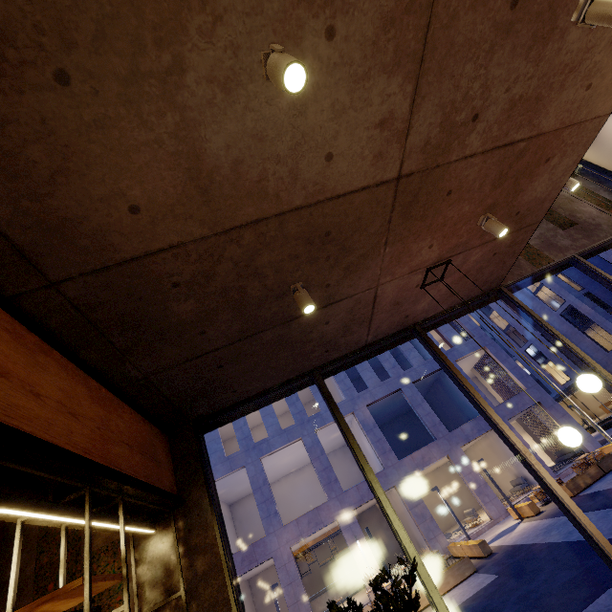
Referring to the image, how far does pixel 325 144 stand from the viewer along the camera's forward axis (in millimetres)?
2363

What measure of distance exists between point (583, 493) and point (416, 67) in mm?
18338

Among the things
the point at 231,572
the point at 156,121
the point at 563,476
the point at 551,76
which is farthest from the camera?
the point at 563,476

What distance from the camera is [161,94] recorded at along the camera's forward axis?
1.73 m

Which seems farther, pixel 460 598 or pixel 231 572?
pixel 460 598

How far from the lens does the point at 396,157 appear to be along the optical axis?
2.73 meters

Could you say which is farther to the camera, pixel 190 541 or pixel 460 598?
pixel 460 598

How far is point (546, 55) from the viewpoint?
8.71 ft

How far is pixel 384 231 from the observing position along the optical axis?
3.38 meters

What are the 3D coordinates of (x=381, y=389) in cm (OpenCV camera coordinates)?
(551, 614, 2245)

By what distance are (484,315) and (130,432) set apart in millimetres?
50535

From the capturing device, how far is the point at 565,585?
709 centimetres

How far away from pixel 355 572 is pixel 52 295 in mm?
26270

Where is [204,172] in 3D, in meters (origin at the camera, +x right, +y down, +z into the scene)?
(-0.71, -0.93, 2.12)

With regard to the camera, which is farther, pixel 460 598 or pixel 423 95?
pixel 460 598

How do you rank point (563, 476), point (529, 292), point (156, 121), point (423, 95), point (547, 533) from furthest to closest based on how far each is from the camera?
point (529, 292) > point (563, 476) > point (547, 533) > point (423, 95) > point (156, 121)

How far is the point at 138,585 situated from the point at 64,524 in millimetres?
1424

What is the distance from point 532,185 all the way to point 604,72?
1.20 metres

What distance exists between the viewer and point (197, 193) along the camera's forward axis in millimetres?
2207

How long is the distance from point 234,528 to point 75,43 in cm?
2952

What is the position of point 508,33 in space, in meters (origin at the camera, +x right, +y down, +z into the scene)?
(1.56, -2.10, 2.36)

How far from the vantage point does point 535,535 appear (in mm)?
11688

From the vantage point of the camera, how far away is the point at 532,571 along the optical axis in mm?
8828
